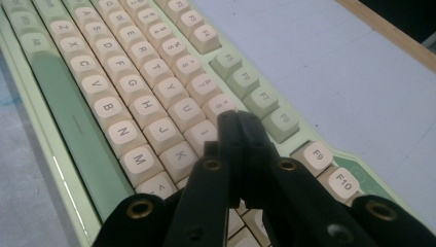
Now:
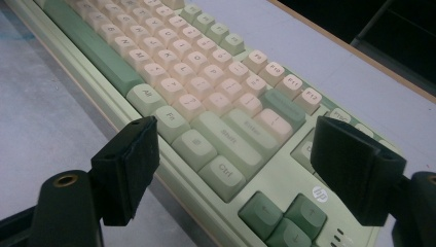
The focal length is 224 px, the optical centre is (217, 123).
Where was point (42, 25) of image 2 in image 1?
[27, 96]
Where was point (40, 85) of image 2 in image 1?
[17, 187]
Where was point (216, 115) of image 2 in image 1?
out of view
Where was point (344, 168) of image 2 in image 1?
on the gripper
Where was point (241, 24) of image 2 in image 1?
[297, 48]
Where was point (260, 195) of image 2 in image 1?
out of view
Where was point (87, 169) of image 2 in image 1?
out of view
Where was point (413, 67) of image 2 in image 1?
out of view
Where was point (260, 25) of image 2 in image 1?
[324, 48]
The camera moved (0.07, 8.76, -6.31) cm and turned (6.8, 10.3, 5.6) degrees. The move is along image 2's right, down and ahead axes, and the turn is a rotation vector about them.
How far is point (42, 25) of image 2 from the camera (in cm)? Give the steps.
Match in image 1: (27, 96)
Lens distortion: small
Without the rotation = (27, 96) rotated by (-6.8, -10.3, -5.6) degrees = (-56, 145)
Shift in y = 145 - 25 = 120 px
Pixels from centre = 145 - 123 = 22 px
Depth = (focal length * move down - pixels from centre * move ahead) / shift = (224 * 8.76 - 22 * (-6.31)) / 120 = (1962.24 - (-138.82)) / 120 = 2101.06 / 120 = 17.5 cm
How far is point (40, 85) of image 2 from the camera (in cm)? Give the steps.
Match in image 1: (17, 187)
Lens distortion: small
Without the rotation = (17, 187) rotated by (-6.8, -10.3, -5.6) degrees = (-74, 262)
Shift in y = 262 - 85 = 177 px
Pixels from centre = 262 - 123 = 139 px
Depth = (focal length * move down - pixels from centre * move ahead) / shift = (224 * 8.76 - 139 * (-6.31)) / 177 = (1962.24 - (-877.09)) / 177 = 2839.33 / 177 = 16.0 cm
